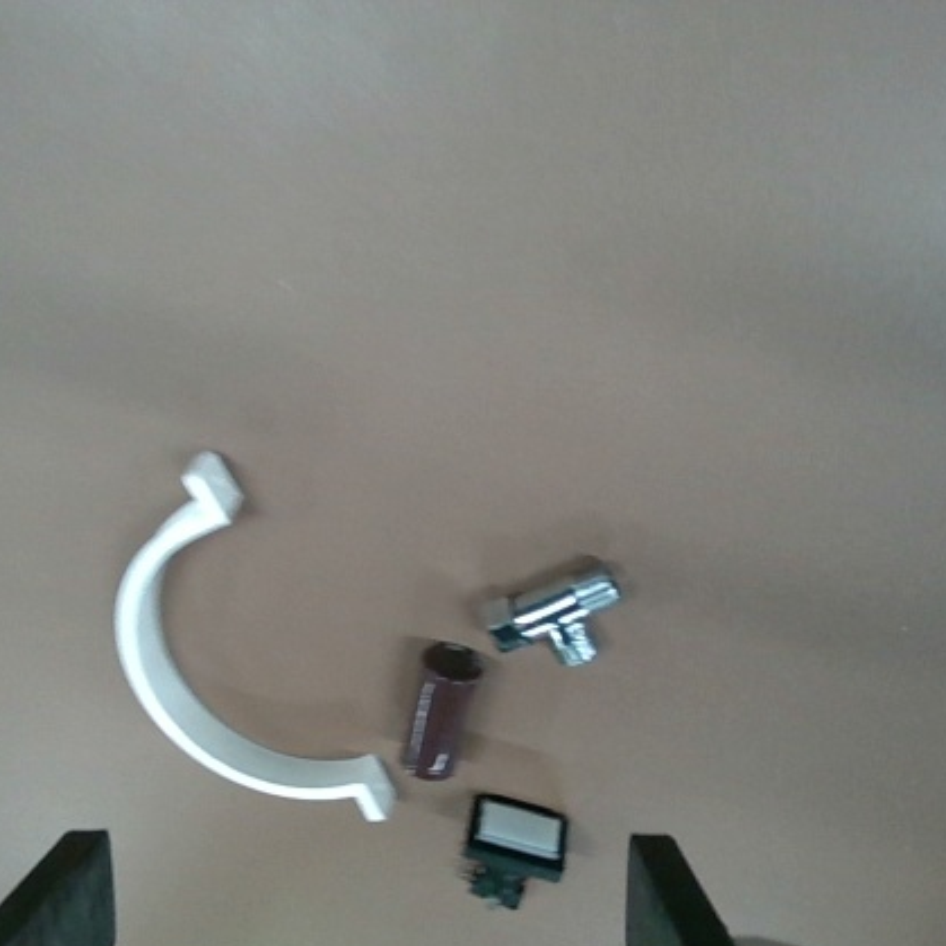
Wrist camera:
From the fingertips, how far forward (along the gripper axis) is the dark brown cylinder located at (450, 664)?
About 23.7 cm.
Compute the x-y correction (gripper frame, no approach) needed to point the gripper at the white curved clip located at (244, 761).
It's 8.3 cm to the left and 7.1 cm down in the gripper's frame.
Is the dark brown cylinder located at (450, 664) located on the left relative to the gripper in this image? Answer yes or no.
no
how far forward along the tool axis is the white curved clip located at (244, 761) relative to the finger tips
Approximately 27.9 cm.
